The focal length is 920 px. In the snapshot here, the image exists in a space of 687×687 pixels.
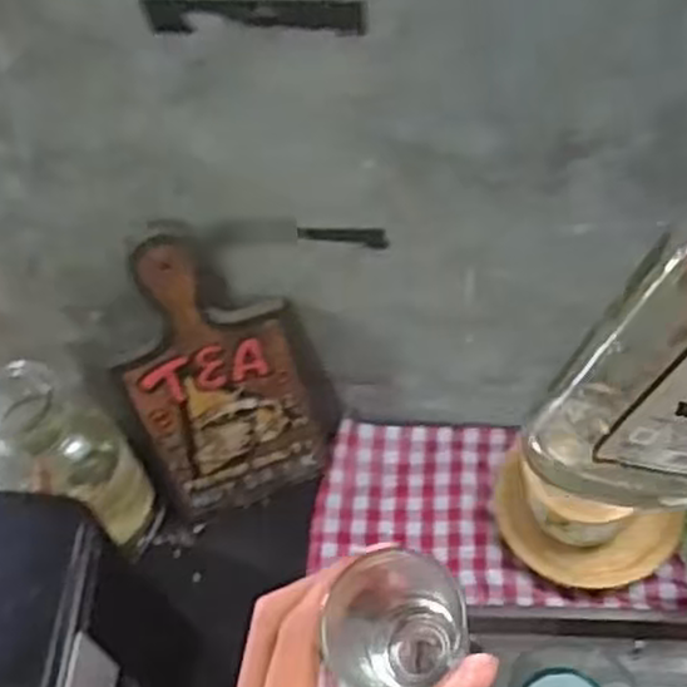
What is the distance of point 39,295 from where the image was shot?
0.76 m

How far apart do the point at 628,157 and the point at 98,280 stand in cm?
41.1

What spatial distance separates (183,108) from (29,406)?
0.29 meters

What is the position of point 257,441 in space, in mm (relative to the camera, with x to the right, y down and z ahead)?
(-73, 84, 793)

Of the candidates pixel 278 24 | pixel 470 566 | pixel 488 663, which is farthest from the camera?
pixel 470 566

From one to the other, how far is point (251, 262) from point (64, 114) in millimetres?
165

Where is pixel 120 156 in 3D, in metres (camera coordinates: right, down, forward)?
(-0.146, -0.123, 0.620)

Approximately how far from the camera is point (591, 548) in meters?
0.74

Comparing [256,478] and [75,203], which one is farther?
[256,478]

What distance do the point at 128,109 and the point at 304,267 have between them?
0.570ft

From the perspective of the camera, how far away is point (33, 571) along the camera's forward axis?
54.9cm

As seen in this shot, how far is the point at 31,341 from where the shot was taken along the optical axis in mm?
822

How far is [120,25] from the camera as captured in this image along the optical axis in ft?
1.74

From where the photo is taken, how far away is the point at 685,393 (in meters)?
0.27

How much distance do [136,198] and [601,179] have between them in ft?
1.02

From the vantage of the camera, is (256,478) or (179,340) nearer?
(179,340)

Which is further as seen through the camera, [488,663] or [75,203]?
[75,203]

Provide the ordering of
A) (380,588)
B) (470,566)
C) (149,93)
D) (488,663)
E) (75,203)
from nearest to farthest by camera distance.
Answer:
(488,663) → (380,588) → (149,93) → (75,203) → (470,566)

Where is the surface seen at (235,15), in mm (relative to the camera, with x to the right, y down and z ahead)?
(-58, -178, 511)

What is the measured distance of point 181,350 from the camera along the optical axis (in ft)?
2.35

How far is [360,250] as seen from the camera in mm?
680

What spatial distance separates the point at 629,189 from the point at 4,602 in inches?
17.75

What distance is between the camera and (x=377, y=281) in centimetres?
69.8
